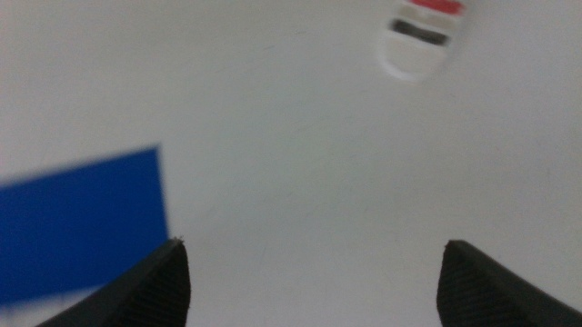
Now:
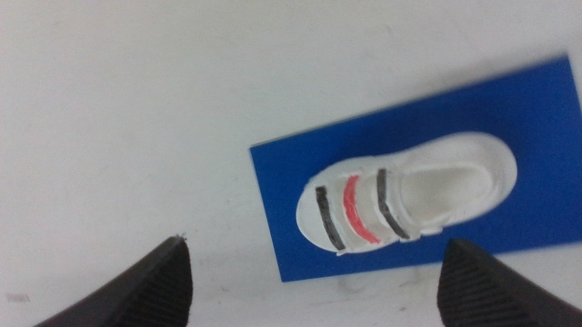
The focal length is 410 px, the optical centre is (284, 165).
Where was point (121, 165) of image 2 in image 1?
out of view
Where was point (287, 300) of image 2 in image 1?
out of view
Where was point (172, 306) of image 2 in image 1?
on the gripper
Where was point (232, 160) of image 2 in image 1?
out of view
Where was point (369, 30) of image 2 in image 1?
[45, 119]
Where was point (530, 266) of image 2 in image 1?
hidden
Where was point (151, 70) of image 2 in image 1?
out of view
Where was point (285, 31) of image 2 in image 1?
out of view
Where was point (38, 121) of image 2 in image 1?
out of view
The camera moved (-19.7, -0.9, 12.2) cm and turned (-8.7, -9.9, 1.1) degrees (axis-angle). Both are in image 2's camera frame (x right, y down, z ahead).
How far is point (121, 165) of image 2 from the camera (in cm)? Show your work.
Same point in image 1: out of view, so can't triangulate
Estimated depth ≈ 32.6 cm
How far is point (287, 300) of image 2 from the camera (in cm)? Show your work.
Same point in image 1: out of view, so can't triangulate
Estimated depth ≈ 28.3 cm
